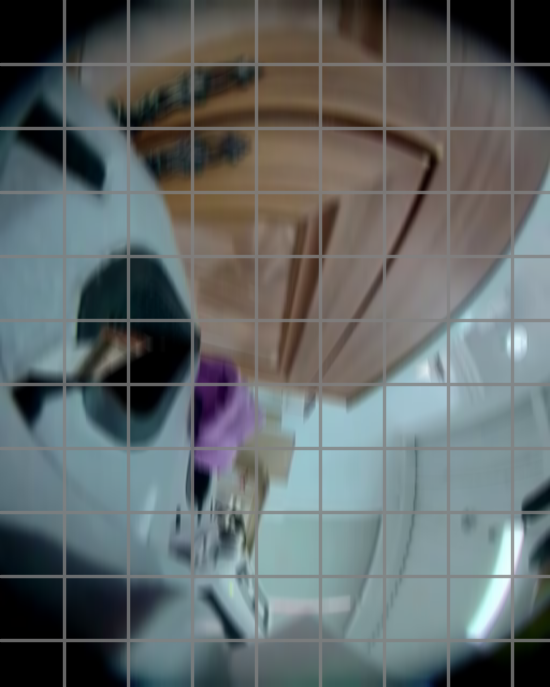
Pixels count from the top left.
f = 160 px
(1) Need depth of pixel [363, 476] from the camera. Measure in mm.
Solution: 1750 millimetres.
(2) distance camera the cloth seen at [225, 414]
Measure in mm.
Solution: 113 millimetres.
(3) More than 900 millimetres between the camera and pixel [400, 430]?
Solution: Yep.
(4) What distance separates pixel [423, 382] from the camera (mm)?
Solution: 2613 millimetres.
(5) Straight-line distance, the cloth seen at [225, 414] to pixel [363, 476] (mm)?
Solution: 2727 millimetres.
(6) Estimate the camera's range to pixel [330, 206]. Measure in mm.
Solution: 65 millimetres.
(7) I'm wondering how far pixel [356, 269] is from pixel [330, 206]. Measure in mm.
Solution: 40 millimetres.
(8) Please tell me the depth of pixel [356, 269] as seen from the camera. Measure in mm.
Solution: 89 millimetres.
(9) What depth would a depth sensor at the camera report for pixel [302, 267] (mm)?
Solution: 99 millimetres.
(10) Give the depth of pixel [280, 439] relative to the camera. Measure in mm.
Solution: 2006 millimetres.
